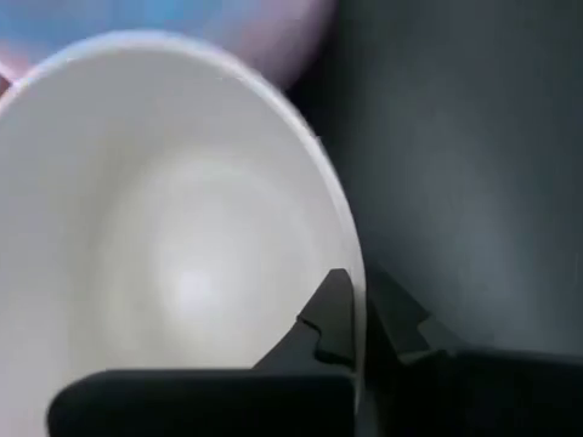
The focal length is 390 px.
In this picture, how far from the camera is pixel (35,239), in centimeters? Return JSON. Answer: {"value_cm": 14.9}
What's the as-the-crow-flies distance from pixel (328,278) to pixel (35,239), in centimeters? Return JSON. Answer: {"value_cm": 11.8}
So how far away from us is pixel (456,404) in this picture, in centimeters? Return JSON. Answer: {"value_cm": 4.4}
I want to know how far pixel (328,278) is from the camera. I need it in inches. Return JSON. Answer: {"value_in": 3.8}
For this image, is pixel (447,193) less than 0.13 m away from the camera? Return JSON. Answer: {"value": false}
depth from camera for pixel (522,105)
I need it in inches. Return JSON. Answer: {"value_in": 7.8}
